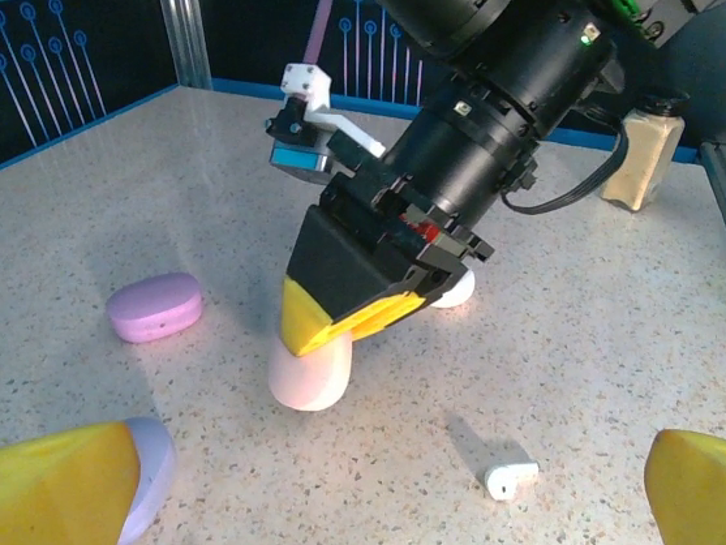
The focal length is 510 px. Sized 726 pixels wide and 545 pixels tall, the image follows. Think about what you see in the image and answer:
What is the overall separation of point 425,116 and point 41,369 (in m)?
0.28

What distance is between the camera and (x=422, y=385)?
0.31 metres

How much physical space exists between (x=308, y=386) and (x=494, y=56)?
0.17 m

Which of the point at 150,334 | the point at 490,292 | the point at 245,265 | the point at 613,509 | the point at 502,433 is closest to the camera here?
the point at 613,509

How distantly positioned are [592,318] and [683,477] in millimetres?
299

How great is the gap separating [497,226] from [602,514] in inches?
10.33

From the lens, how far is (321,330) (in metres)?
0.24

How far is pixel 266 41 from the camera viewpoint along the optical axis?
0.74 metres

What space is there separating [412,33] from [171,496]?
0.25 meters

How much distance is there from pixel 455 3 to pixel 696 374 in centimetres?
27.1

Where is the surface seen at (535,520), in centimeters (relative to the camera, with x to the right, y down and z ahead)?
(8.3, 12.0, 24.1)

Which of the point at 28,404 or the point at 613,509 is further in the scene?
the point at 28,404

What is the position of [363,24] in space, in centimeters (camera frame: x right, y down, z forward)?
(0.0, -33.4, 67.7)

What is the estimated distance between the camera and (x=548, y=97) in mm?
214

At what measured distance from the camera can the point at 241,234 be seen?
1.448 feet

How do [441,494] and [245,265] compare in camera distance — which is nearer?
[441,494]

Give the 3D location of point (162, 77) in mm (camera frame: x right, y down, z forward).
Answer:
(-302, -293, 769)

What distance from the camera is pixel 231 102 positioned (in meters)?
0.70

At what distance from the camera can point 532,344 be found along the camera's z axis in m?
0.33

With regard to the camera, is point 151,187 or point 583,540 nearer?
point 583,540

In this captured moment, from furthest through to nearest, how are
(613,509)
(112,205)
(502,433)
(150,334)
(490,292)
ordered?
1. (112,205)
2. (490,292)
3. (150,334)
4. (502,433)
5. (613,509)

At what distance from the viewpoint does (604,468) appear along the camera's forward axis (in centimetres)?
26.2

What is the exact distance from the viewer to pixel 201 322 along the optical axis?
0.35 m
